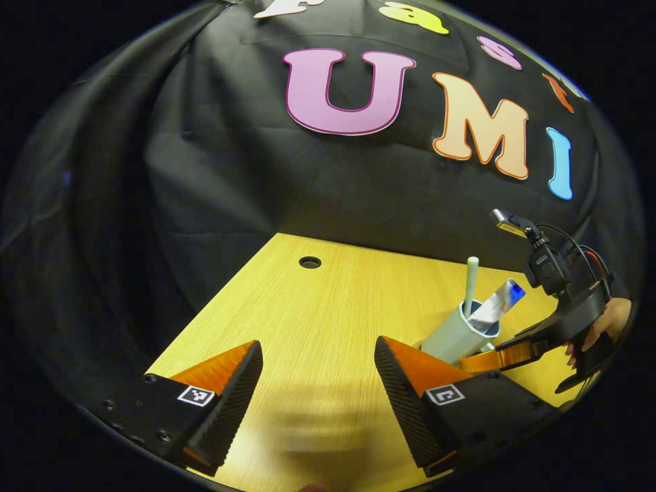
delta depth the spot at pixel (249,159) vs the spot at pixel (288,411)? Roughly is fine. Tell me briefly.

31 centimeters behind.

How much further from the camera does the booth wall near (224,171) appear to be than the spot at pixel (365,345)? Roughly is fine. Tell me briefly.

21 centimeters, approximately.

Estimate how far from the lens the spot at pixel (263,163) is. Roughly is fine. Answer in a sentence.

That's 50 centimeters.

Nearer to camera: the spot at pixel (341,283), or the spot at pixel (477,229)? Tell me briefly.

Going with the spot at pixel (341,283).

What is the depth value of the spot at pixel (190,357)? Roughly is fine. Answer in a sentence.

Its depth is about 22 centimeters.

